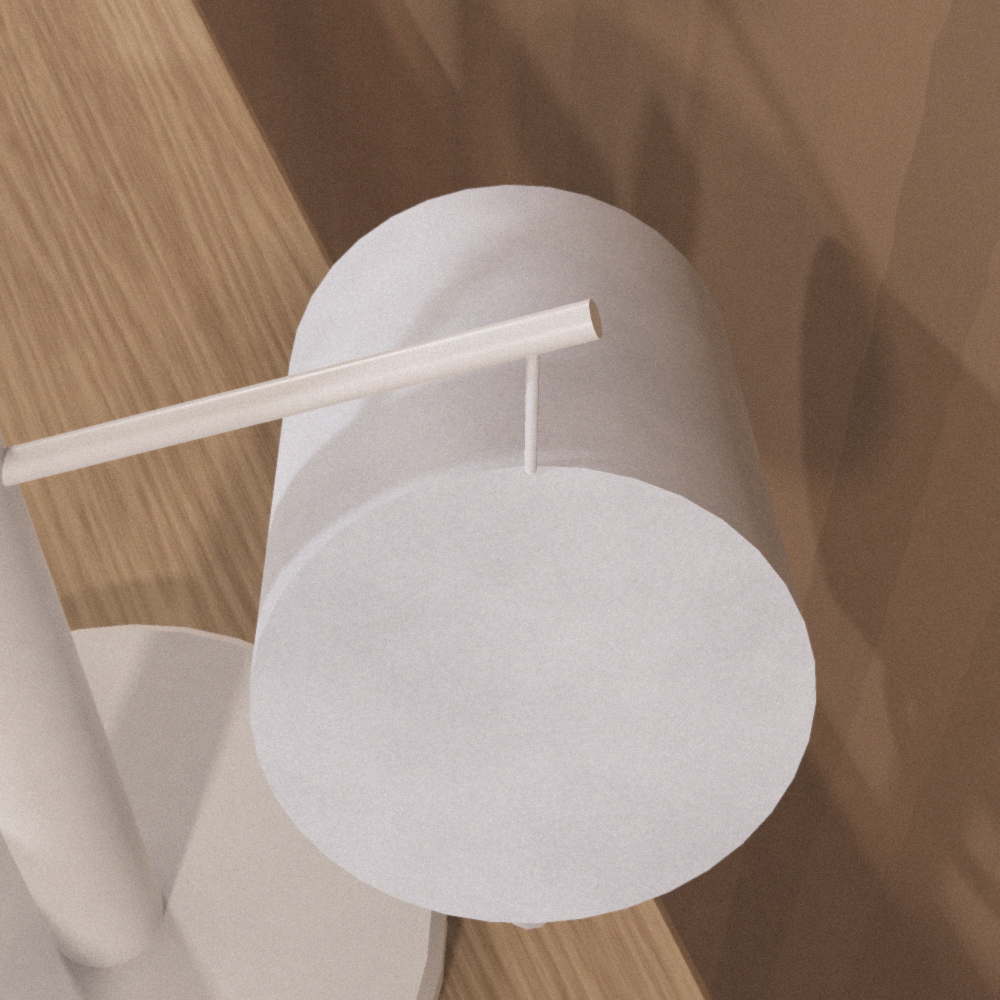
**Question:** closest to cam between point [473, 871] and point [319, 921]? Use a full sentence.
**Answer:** Out of point [473, 871] and point [319, 921], closest to the camera is point [473, 871].

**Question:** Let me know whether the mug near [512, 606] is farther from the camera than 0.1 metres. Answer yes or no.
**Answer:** yes

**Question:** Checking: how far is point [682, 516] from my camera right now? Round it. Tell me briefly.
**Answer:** The camera depth at point [682, 516] is 0.30 metres.

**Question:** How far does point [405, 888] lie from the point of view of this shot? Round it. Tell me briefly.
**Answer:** From the lens, point [405, 888] is about 0.34 metres away.

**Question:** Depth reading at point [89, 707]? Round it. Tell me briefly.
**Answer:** Point [89, 707] is at a depth of 0.35 metres.

